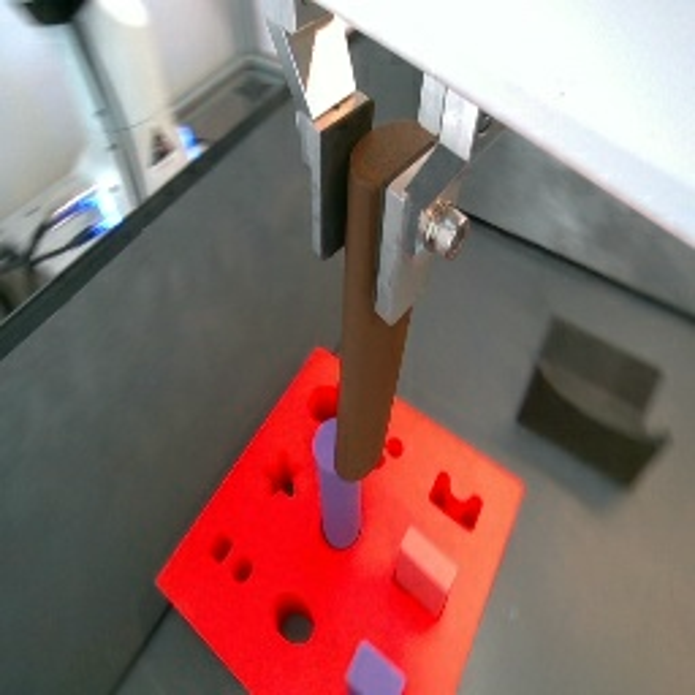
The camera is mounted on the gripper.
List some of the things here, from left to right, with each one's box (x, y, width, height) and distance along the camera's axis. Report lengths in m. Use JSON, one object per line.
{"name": "red board with holes", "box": [157, 350, 367, 345], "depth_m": 0.350}
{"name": "purple block", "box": [312, 418, 49, 130], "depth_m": 0.308}
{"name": "pink rectangular block", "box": [394, 527, 65, 89], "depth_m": 0.298}
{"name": "black plastic part", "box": [519, 320, 149, 163], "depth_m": 0.475}

